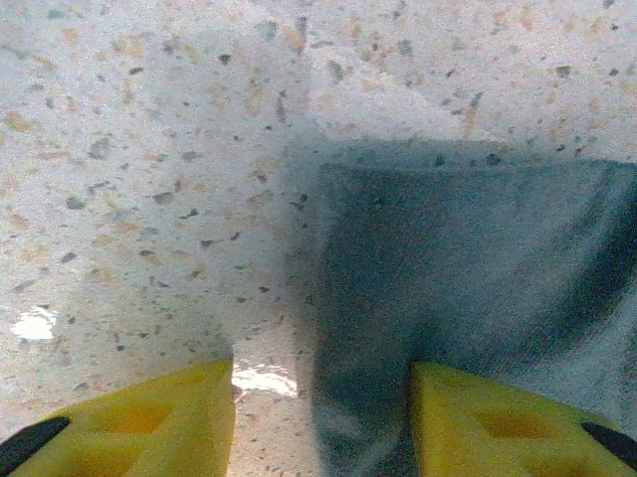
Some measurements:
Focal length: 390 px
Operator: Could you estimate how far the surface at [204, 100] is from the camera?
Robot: Approximately 2.8 in
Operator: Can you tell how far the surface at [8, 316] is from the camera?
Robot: Approximately 3.0 in
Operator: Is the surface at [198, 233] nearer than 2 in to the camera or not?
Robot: No
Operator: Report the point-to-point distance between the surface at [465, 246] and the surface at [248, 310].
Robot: Approximately 2.1 in
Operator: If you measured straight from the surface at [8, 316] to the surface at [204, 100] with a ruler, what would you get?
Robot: Approximately 2.3 in
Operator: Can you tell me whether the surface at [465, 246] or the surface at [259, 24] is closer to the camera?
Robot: The surface at [259, 24]
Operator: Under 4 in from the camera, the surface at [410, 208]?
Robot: Yes
